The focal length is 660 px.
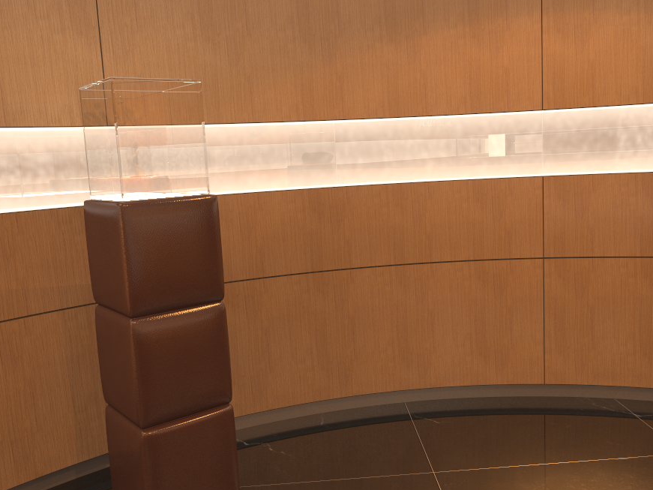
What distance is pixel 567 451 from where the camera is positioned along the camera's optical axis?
11.7 feet

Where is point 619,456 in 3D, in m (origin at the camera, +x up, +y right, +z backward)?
(-1.11, 1.54, -3.46)

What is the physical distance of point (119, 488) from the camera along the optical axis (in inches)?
123

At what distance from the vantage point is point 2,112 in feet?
10.4

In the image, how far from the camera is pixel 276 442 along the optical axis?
153 inches

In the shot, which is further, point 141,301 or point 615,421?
point 615,421

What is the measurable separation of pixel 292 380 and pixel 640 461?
2.00 m

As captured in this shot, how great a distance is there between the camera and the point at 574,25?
394 cm

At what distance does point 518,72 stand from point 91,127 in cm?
252

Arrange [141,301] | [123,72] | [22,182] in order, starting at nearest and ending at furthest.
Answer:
[141,301] < [22,182] < [123,72]

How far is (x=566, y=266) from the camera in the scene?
13.6 ft

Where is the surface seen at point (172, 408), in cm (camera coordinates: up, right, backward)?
(-71, -67, -292)

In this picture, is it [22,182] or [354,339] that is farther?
[354,339]

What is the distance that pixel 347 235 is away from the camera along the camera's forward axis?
4.13 metres

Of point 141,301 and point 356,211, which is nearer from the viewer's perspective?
point 141,301

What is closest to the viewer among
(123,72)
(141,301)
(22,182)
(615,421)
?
(141,301)

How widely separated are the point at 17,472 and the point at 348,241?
7.16ft

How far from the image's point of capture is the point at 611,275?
4090mm

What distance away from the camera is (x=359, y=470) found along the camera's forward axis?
11.4ft

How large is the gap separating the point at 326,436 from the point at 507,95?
2.33m

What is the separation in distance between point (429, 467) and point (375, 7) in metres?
2.65

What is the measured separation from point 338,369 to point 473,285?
40.0 inches

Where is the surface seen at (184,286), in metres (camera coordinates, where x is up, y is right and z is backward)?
(-0.18, -0.62, -2.90)
